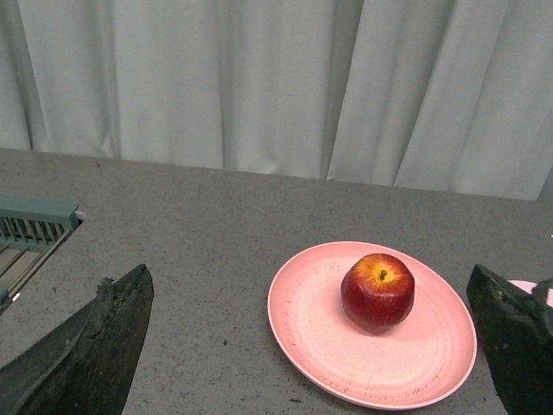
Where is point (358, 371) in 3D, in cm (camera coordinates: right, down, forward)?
(8.4, 16.7, 38.5)

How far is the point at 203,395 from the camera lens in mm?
360

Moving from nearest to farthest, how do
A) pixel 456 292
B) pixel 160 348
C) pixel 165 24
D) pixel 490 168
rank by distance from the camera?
pixel 160 348
pixel 456 292
pixel 165 24
pixel 490 168

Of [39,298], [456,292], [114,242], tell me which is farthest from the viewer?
[114,242]

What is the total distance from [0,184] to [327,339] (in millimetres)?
622

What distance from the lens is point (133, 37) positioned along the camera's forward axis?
622mm

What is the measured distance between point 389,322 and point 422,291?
0.352ft

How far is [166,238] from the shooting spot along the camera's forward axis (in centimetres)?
55.7

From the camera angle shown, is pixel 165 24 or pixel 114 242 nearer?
pixel 114 242

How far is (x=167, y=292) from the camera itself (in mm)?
467

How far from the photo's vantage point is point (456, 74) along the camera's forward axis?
0.59 meters

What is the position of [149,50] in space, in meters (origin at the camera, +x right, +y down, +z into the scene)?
(-0.213, -0.264, 0.632)

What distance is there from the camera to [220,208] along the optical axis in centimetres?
62.9

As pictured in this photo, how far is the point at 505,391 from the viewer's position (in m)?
0.09

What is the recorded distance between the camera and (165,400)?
35.3 centimetres

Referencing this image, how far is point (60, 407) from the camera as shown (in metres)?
0.06

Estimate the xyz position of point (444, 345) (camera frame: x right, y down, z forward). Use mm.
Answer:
(184, 151, 415)

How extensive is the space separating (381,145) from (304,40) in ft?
0.75

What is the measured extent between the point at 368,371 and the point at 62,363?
14.74 inches

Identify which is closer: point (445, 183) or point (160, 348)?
point (160, 348)

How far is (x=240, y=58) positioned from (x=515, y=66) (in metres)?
0.44

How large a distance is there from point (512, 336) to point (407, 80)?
1.997 ft

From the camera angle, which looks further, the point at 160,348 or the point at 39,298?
the point at 39,298
